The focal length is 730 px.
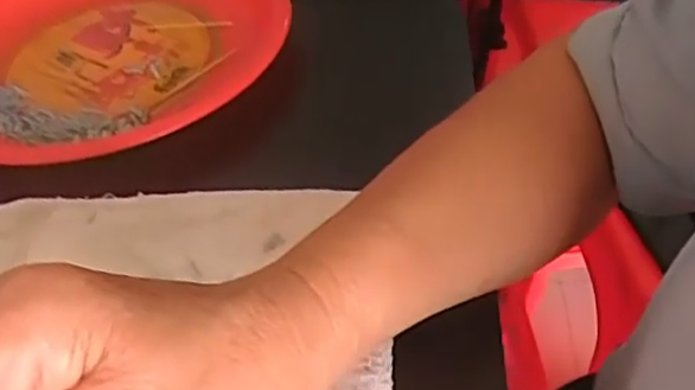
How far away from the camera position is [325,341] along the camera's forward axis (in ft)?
0.777

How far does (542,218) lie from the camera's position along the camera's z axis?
30.6cm

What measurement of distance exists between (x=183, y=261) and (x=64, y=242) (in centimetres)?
5.9

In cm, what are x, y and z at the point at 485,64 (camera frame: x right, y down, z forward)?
(22.6, -21.3, 116.9)

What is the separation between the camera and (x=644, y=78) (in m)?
0.298

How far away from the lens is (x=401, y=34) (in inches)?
20.09

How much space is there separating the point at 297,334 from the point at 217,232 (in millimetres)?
145

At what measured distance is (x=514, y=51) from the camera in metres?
1.128

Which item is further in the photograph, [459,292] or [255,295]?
[459,292]

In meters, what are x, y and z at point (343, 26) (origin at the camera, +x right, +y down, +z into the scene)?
(-0.002, -0.117, 0.507)

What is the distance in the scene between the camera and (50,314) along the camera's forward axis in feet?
0.636

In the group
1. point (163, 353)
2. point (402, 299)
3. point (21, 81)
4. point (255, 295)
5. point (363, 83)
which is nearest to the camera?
point (163, 353)

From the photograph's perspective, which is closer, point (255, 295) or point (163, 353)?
point (163, 353)

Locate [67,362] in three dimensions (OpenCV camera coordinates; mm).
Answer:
(-67, 40, 195)

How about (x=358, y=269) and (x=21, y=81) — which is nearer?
(x=358, y=269)

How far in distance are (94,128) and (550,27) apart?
2.556 ft

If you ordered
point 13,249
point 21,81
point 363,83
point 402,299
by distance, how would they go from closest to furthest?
point 402,299 < point 13,249 < point 21,81 < point 363,83

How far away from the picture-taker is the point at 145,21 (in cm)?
50.9

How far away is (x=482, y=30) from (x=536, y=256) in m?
0.835

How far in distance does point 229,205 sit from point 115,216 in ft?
0.183

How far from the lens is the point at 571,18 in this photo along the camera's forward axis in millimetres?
999

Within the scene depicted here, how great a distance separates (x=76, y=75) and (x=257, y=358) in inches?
12.46

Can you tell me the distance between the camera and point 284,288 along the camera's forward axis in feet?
0.792
